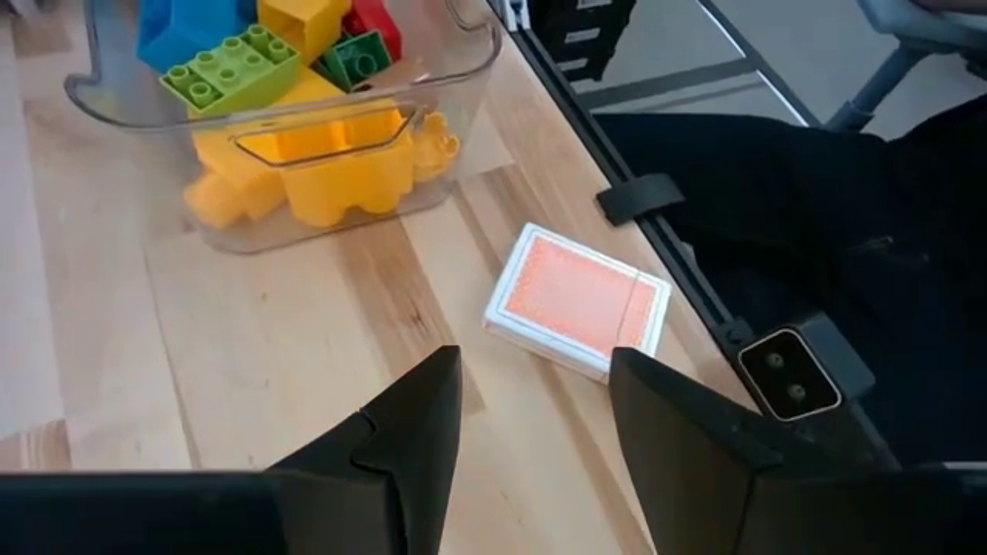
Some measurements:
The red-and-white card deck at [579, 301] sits 0.169 m from the gripper's fingertips.
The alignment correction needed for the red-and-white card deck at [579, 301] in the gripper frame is 0.034 m to the right and 0.048 m down.
